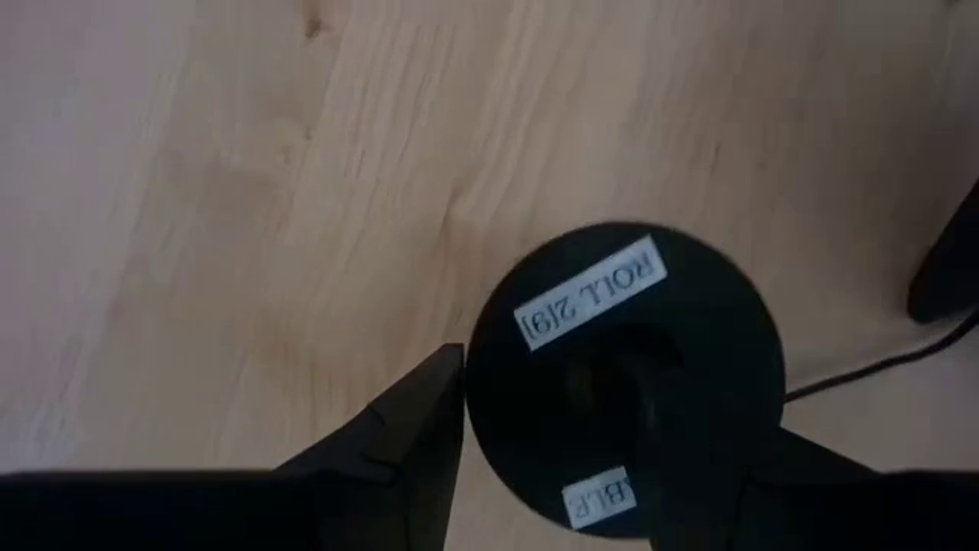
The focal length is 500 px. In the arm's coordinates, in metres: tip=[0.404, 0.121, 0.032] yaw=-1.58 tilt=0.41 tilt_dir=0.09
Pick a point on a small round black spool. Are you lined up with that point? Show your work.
Small round black spool: pixel (725, 410)
Going straight down, the gripper lands at: (533, 352)
Offset right in the picture: about 0.026 m
Offset up in the picture: about -0.003 m
Picture right, in the arm's axes = (cos(yaw), sin(yaw)) = (cos(-1.58), sin(-1.58)) = (-0.009, -1.000)
Picture up, in the arm's axes = (-sin(yaw), cos(yaw)) = (1.000, -0.009)
Move = offset right * picture right + offset up * picture up = 0.026 * (-0.009, -1.000) + (-0.003) * (1.000, -0.009) = (-0.003, -0.026) m
Goal = tip + move = (0.404, 0.121) + (-0.003, -0.026) = (0.401, 0.095) m
Distance to move = sqrt((-0.003)^2 + (-0.026)^2) = 0.026 m
Lined up (within 0.02 m)? 0.026 >= 0.02, so no
